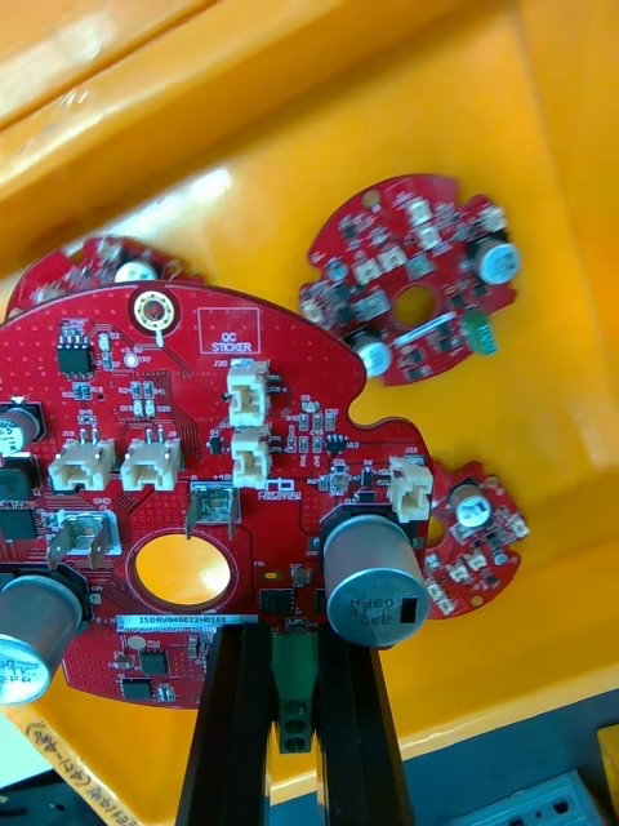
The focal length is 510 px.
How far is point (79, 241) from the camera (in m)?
0.212
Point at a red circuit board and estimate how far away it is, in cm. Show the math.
Location: (377, 245)
Endpoints: (339, 208), (492, 337)
Size in the image = √((492 - 339)² + (337 - 208)²) = 200 px
Actual size ≈ 8.5 cm
Distance = focal length × actual size / size in the image = 510 × 8.5 / 200 = 21.7 cm
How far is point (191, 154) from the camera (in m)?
0.200
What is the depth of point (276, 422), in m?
0.090
